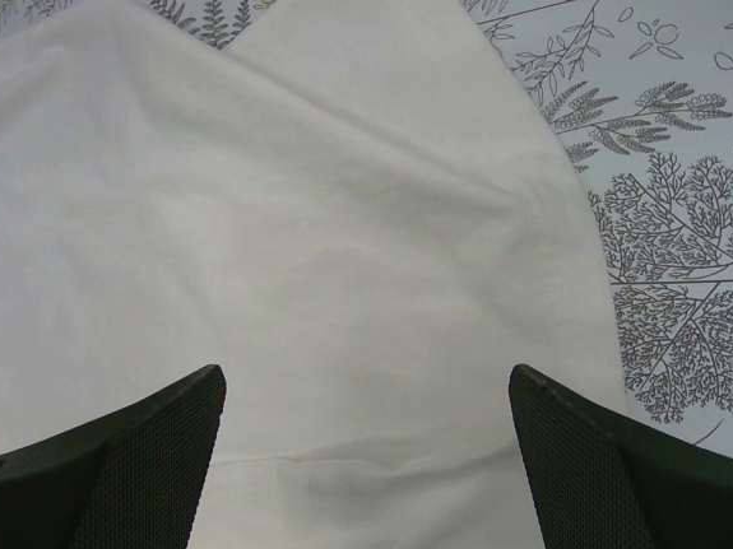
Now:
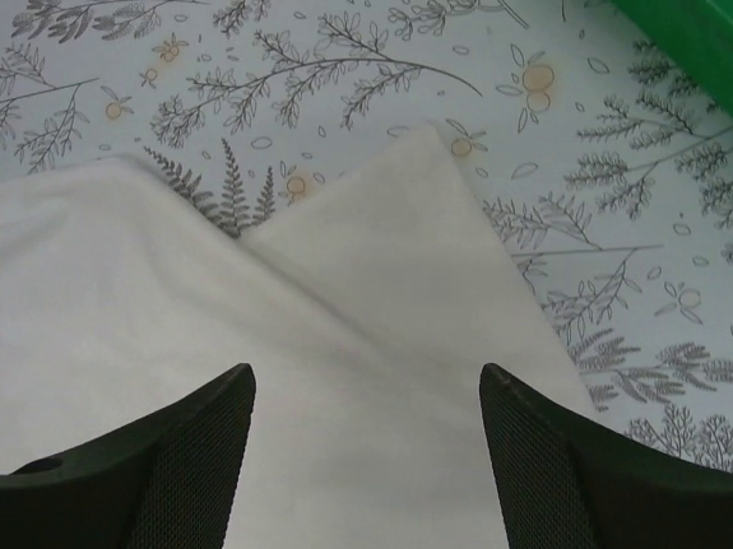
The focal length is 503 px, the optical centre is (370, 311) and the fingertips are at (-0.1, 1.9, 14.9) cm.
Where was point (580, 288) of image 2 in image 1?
[549, 44]
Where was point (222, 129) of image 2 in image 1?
out of view
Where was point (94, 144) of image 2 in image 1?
out of view
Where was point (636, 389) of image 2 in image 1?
[617, 141]
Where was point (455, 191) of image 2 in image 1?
out of view
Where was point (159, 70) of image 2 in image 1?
out of view
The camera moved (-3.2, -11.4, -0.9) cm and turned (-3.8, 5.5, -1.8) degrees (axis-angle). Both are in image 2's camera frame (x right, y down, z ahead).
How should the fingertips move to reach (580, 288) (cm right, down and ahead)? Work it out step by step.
In image 1: (549, 44)
Lens distortion: small
With the camera's turn undone = (549, 44) rotated by (3.8, -5.5, 1.8) degrees = (511, 14)
Disparity in y = 14 - 288 = -274 px
Pixels from centre = 14 - 311 = -297 px
Depth = (focal length × move down - pixels from centre × move ahead) / disparity = (503 × (-11.4) - (-297) × (-0.9)) / (-274) = (-5734.2 - 267.3) / (-274) = -6001.5 / (-274) = 21.9 cm
Right of the camera = (x - centre x) × depth / focal length = (580 - 370) × 21.9 / 503 = 9.1 cm
Down from the camera = (y - centre y) × depth / focal length = (288 - 311) × 21.9 / 503 = -1.0 cm
From the fingertips = (right, down, depth) - fingertips = (9.1, -1.0, 21.9) - (-0.1, 1.9, 14.9) = (9.2, -2.9, 7.0) cm
If I closed now, would that point be between the fingertips? no
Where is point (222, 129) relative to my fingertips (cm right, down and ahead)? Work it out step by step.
In image 1: out of view, so can't triangulate
Depth ≈ 24.2 cm
Right of the camera = (x - centre x) × depth / focal length = (222 - 370) × 24.2 / 503 = -7.1 cm
Down from the camera = (y - centre y) × depth / focal length = (129 - 311) × 24.2 / 503 = -8.8 cm
From the fingertips = (right, down, depth) - fingertips = (-7.1, -8.8, 24.2) - (-0.1, 1.9, 14.9) = (-7.0, -10.7, 9.3) cm
If I closed now, would that point be between the fingertips? no
